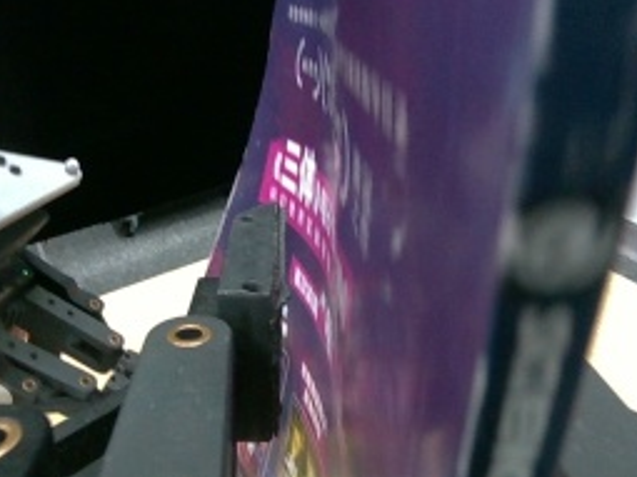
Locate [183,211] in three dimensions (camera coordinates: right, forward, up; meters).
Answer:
(-0.444, 1.756, 0.091)

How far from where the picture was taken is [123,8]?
3.761ft

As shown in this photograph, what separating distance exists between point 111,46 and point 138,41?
66 mm

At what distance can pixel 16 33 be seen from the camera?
1.035 m

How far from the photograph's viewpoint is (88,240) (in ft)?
5.302

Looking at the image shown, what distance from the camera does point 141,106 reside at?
129.0 centimetres

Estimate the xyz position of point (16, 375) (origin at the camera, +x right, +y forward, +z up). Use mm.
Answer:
(-120, 210, -55)

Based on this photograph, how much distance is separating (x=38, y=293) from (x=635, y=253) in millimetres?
1633

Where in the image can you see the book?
(428, 226)

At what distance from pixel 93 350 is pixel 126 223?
153.3cm

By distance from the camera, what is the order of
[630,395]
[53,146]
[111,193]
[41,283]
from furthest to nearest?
[111,193], [53,146], [630,395], [41,283]

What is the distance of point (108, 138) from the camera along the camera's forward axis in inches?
50.37

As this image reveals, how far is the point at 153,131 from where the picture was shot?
135.1 cm

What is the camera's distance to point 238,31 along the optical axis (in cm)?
134.8

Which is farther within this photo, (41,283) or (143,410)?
(41,283)

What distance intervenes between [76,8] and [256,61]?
0.486 metres

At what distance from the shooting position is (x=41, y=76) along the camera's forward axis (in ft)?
3.628

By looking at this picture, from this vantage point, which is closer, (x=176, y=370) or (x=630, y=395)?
(x=176, y=370)
